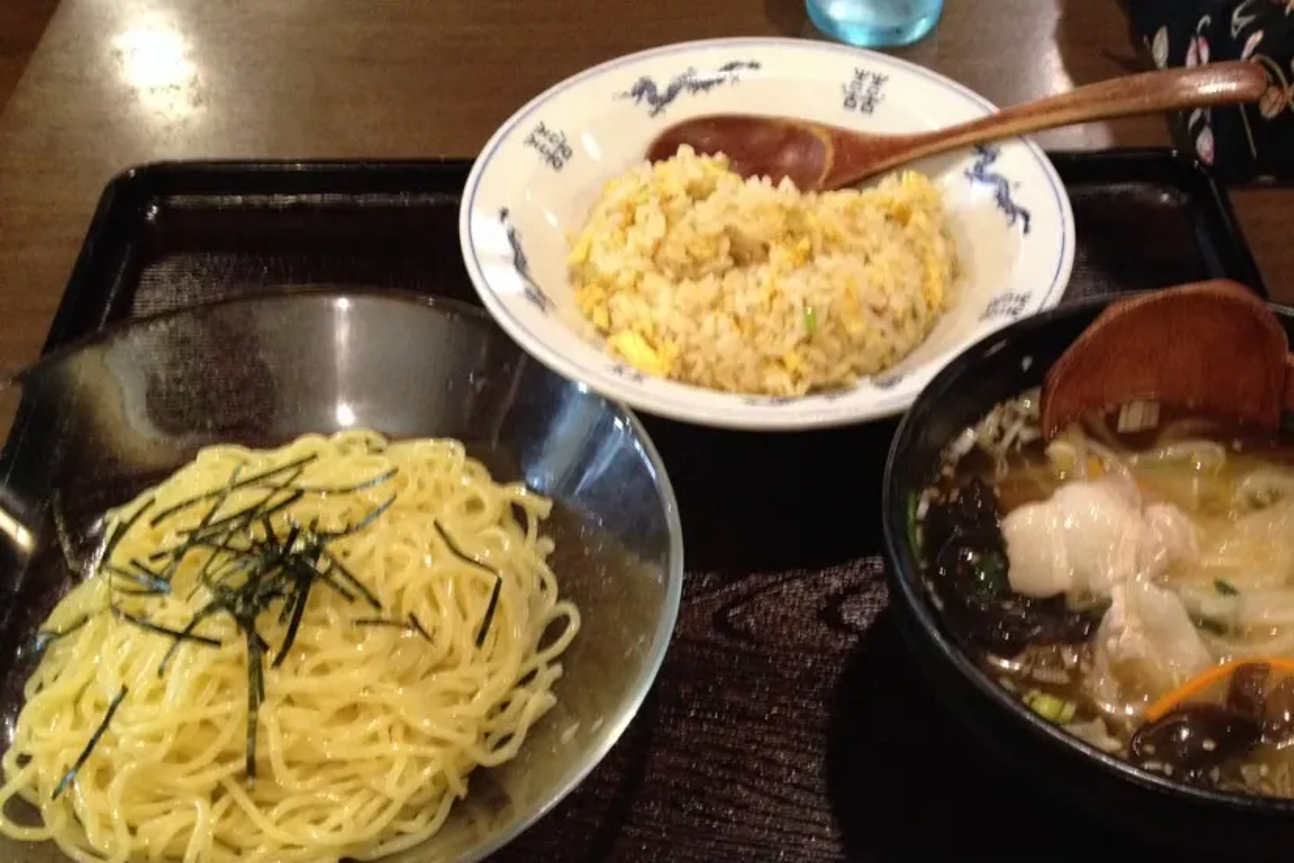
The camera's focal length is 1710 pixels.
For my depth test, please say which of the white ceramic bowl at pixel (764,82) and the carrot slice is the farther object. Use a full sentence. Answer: Looking at the white ceramic bowl at pixel (764,82) and the carrot slice, the one further back is the white ceramic bowl.
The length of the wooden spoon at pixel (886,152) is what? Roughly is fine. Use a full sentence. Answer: At its longest, the wooden spoon at pixel (886,152) measures roughly 21 centimeters.
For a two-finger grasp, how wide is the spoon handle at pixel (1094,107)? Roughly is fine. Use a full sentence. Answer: The width across the spoon handle at pixel (1094,107) works out to 1 centimeter.
